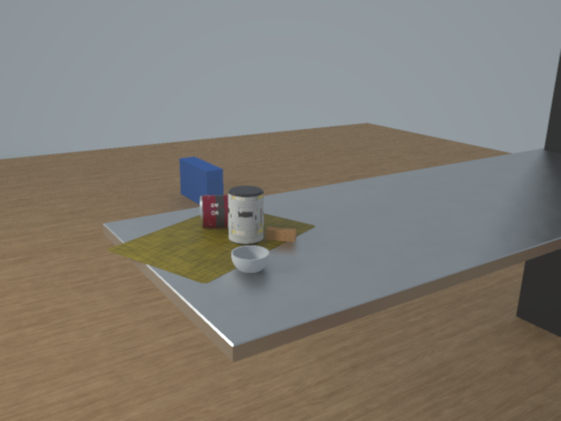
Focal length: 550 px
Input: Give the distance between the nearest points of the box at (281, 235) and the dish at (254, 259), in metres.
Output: 0.113
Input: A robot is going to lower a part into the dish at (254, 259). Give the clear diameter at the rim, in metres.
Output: 0.066
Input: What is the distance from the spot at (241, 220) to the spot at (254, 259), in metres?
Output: 0.103
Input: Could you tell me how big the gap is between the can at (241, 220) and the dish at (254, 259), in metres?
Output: 0.075
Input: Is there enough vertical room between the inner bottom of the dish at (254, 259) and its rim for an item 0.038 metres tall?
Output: no
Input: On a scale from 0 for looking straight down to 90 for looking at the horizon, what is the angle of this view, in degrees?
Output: 72
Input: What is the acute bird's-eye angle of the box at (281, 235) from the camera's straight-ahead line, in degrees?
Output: 79
